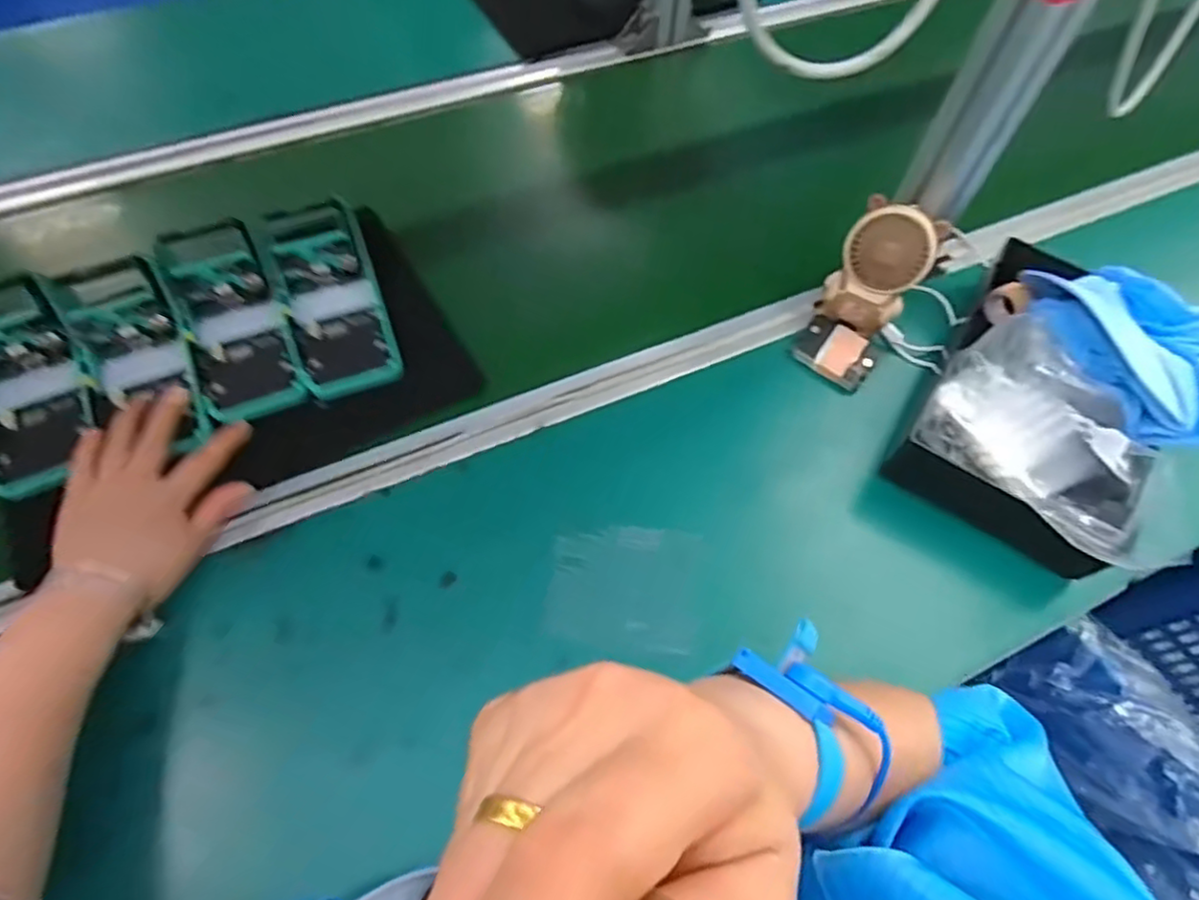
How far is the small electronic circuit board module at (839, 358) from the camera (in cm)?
57.6
